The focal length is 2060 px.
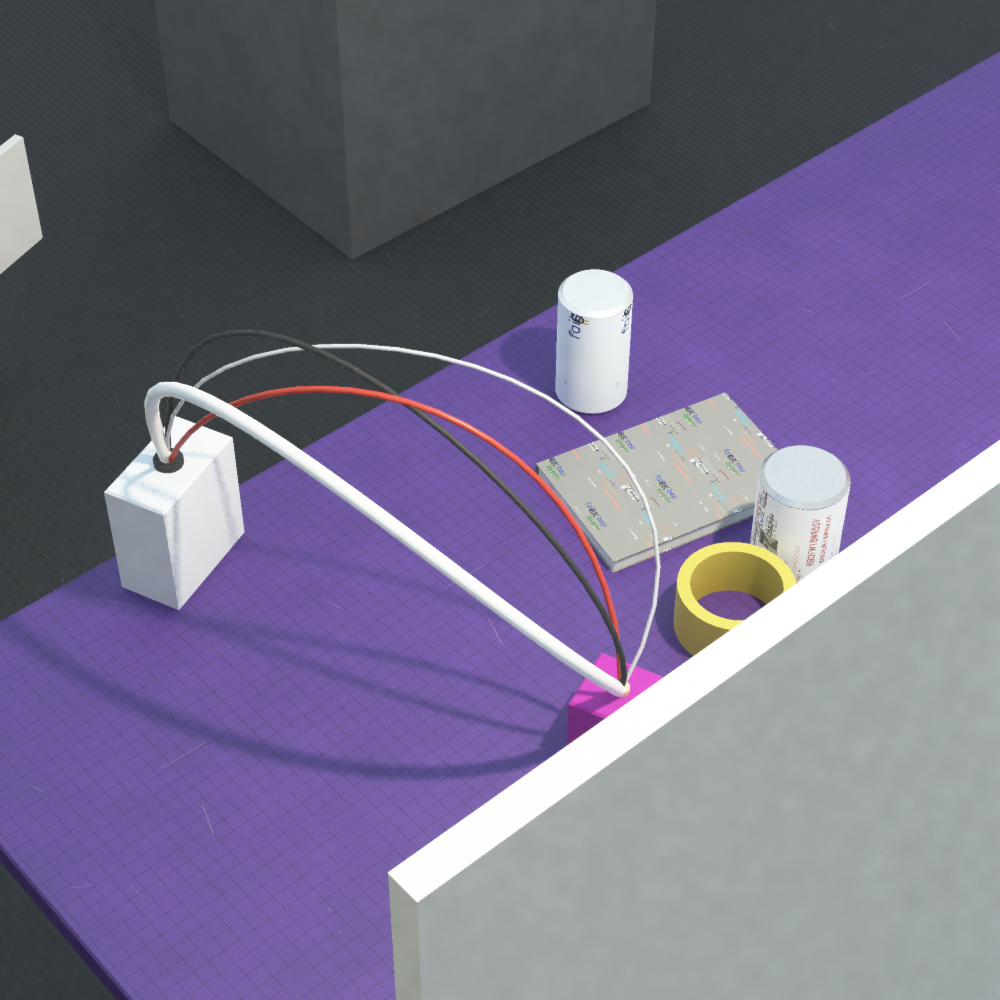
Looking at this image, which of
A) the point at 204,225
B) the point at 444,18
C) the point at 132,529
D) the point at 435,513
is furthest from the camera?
the point at 204,225

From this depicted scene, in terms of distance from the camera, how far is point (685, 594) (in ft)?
5.46

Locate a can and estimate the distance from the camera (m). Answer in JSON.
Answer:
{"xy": [593, 341], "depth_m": 1.819}

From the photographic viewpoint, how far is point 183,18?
307.9 cm

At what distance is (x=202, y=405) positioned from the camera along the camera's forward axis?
1507mm

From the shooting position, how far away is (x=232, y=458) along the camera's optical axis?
171.0 cm

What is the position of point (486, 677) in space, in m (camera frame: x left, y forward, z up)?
(0.011, 1.666, -0.143)

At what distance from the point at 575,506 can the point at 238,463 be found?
40.93 inches

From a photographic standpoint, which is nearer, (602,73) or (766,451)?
(766,451)

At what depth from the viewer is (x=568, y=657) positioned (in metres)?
1.50

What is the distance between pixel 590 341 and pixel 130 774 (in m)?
0.55

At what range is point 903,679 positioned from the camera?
3.708 feet

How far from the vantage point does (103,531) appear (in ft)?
8.69

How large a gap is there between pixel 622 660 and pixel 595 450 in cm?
32.8

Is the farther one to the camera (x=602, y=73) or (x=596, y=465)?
(x=602, y=73)

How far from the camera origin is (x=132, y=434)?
2775 mm

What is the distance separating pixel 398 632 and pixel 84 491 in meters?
1.11

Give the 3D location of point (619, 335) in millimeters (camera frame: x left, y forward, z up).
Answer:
(-106, 1824, 145)
